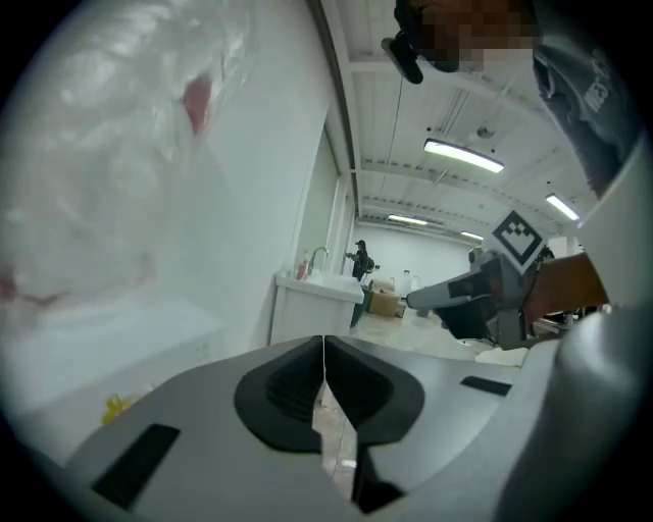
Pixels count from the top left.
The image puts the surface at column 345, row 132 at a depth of 1.77 m.
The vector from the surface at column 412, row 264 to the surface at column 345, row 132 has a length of 4.34 m.
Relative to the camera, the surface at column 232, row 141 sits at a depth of 0.40 m.
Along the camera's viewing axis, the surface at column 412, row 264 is 4.66 m out.
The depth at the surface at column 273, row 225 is 0.78 m.
